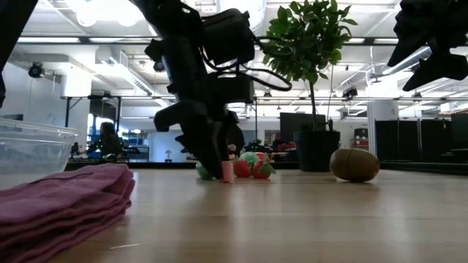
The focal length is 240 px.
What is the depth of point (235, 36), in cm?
32.9
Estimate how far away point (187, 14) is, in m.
0.324
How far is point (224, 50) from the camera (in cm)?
33.6
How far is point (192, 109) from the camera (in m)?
0.251
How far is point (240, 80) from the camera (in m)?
0.310
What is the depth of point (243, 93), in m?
0.308
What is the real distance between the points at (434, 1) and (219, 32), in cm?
30.0
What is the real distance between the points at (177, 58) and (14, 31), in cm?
29.4
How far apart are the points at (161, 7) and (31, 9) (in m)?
0.254
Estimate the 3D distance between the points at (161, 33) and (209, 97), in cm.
14.0
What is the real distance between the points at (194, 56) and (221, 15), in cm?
7.8
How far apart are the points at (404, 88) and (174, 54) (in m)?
0.405
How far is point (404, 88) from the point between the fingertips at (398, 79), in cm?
3.3
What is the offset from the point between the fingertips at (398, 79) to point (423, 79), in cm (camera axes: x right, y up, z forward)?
4.6, -0.1, 0.3
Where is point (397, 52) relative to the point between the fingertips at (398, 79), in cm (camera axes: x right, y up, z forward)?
-1.7, 3.9, -2.4
